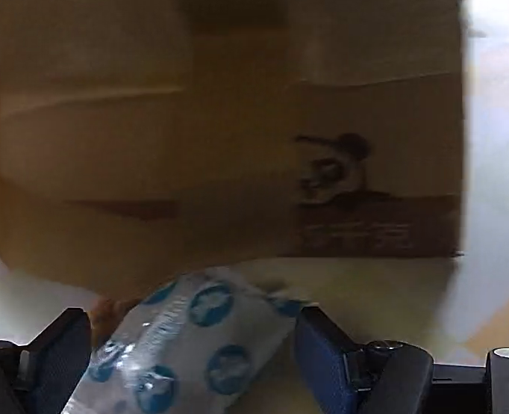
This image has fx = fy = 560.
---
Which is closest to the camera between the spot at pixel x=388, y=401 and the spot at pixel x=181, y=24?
The spot at pixel x=388, y=401.
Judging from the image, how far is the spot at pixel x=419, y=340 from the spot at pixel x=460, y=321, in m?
0.017 m.
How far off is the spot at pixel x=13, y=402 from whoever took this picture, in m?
0.074 m.
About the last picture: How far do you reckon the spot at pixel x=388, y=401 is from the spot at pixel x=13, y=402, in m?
0.056 m.
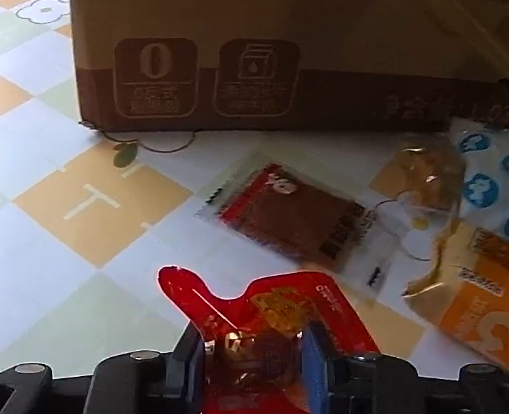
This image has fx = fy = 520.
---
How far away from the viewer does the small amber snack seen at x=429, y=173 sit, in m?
0.221 m.
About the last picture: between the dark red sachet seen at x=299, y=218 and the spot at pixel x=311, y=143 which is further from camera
The spot at pixel x=311, y=143.
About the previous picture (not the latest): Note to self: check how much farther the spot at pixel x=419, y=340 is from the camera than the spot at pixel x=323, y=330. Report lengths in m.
0.075 m.
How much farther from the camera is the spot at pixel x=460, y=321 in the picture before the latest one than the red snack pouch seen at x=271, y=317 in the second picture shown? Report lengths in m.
0.059 m.
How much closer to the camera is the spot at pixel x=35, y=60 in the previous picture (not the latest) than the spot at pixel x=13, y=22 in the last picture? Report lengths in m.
0.125 m.
